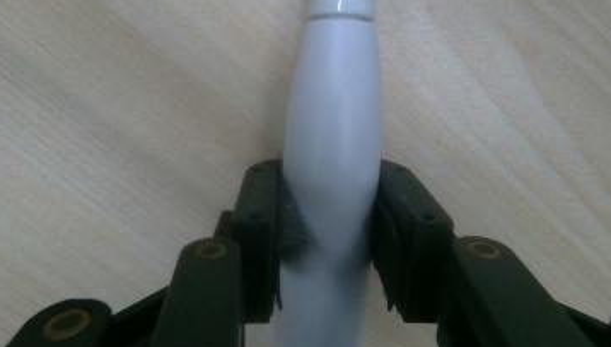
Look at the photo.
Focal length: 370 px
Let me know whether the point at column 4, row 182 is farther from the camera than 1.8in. yep
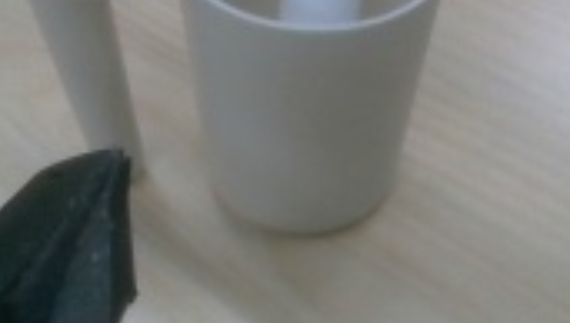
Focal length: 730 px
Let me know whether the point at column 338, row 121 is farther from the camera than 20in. nope
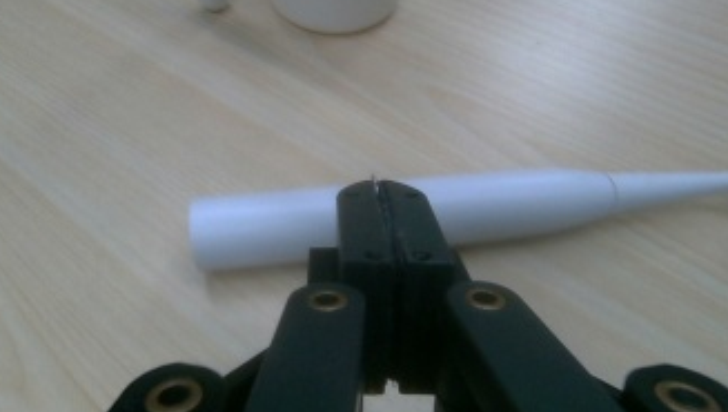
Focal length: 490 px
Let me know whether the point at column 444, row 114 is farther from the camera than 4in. yep
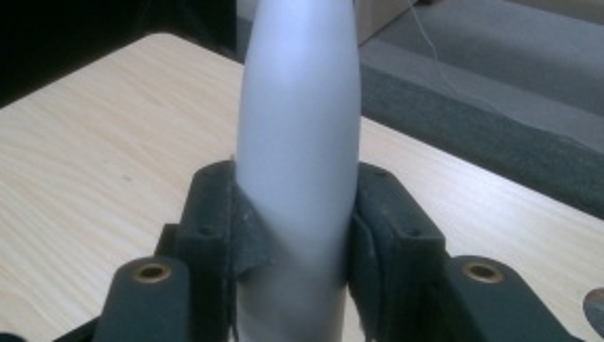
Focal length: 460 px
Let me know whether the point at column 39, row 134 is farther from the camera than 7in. yep
